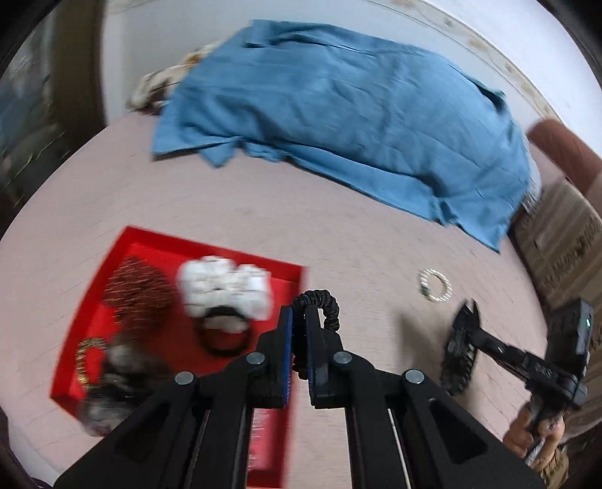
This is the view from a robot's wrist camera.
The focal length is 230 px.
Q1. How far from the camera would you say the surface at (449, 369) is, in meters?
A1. 0.196 m

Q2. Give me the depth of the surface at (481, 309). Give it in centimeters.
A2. 32.9 cm

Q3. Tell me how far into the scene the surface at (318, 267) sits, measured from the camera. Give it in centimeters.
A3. 31.0 cm

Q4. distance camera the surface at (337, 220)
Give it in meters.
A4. 0.379 m

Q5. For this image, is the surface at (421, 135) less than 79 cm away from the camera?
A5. Yes

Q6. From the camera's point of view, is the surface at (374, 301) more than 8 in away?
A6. Yes

